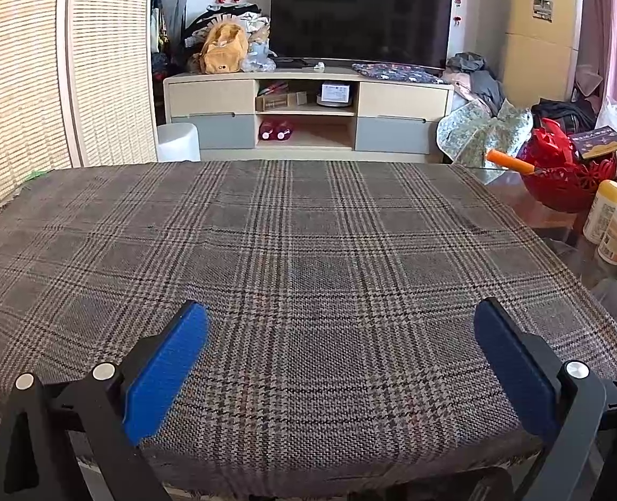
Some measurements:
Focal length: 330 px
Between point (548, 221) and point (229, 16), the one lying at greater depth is point (229, 16).
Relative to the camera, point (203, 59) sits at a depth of 1352 mm.
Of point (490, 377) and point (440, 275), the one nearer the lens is point (490, 377).
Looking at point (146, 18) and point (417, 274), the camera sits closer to point (417, 274).
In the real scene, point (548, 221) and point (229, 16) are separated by 1706 mm, point to point.
